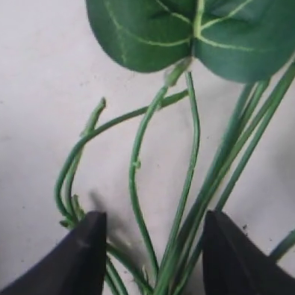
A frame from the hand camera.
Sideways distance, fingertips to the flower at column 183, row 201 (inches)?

0.5 in to the right

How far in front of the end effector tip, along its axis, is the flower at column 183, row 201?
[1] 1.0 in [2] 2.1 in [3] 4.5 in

2

